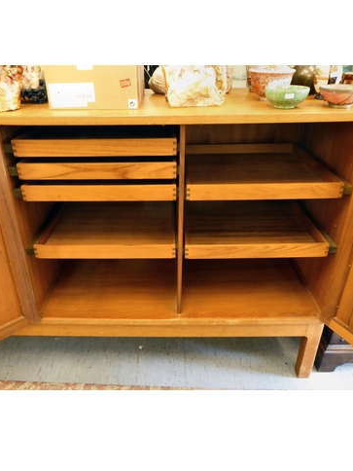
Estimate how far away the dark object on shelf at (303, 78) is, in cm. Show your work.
Opposite edges: (309, 65), (309, 94)
Actual size ≈ 9.8 cm
Size in the image = 94 - 65 = 29 px
Focal length ≈ 340 px
Distance = focal length × actual size / size in the image = 340 × 9.8 / 29 = 114.9 cm
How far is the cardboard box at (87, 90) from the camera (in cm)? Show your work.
Opposite edges: (46, 87), (144, 87)
Actual size ≈ 27.2 cm
Size in the image = 144 - 46 = 98 px
Distance = focal length × actual size / size in the image = 340 × 27.2 / 98 = 94.4 cm
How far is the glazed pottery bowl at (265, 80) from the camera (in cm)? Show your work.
Opposite edges: (248, 72), (294, 72)
Actual size ≈ 13.7 cm
Size in the image = 294 - 248 = 46 px
Distance = focal length × actual size / size in the image = 340 × 13.7 / 46 = 101.3 cm
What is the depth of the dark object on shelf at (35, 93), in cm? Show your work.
Opposite edges: (21, 91), (46, 91)
Actual size ≈ 7.9 cm
Size in the image = 46 - 21 = 25 px
Distance = focal length × actual size / size in the image = 340 × 7.9 / 25 = 107.4 cm
